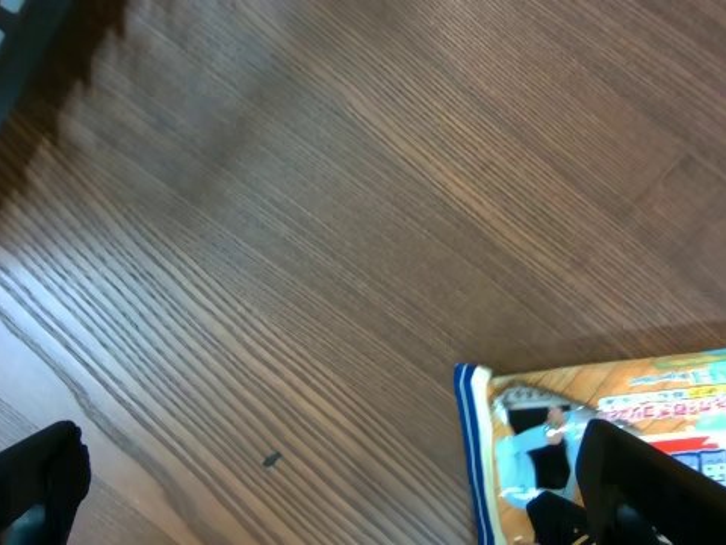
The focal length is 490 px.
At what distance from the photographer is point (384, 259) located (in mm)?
283

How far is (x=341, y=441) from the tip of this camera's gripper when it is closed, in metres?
0.209

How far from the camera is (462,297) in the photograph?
0.932 ft

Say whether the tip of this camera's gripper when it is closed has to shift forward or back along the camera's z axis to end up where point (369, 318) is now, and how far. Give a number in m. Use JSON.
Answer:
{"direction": "forward", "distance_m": 0.191}

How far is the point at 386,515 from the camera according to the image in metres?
0.297

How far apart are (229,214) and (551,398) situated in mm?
207

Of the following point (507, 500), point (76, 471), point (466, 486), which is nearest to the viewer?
point (76, 471)

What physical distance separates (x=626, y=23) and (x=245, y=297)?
0.257 m

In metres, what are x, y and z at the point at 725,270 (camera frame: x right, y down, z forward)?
(0.199, -0.001, 0.280)

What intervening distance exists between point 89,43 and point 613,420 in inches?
14.18

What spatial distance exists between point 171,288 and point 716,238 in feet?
1.014

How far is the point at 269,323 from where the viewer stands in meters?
0.287

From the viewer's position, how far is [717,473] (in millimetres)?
269

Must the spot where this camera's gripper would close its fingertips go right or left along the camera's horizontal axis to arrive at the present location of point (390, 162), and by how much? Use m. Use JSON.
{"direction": "right", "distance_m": 0.022}

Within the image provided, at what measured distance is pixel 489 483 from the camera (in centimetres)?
27.2

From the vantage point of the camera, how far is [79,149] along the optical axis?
0.915 ft

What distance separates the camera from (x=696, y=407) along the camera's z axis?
0.884 feet

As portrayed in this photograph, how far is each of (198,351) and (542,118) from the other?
0.237 metres

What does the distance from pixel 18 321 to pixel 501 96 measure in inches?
12.45

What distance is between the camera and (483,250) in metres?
0.281

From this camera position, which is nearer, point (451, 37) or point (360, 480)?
point (451, 37)

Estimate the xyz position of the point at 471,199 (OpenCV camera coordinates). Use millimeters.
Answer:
(60, -41, 279)

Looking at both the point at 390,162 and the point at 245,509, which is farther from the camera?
the point at 245,509

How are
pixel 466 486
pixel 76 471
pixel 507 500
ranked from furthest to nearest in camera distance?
pixel 466 486
pixel 507 500
pixel 76 471

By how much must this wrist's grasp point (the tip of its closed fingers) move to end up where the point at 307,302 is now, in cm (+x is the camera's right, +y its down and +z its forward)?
(-2.6, -1.7, 19.1)

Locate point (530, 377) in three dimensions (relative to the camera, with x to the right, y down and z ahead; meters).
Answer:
(0.095, 0.060, 0.286)

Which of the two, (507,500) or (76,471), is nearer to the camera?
(76,471)
